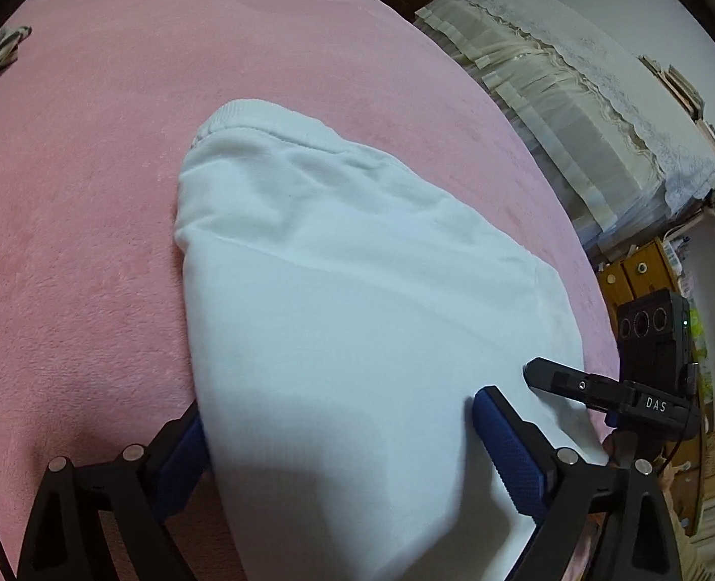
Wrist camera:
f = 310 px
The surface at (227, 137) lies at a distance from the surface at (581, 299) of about 0.418 m.
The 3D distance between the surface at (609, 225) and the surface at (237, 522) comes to 1.040 m.
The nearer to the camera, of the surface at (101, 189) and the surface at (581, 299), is the surface at (101, 189).
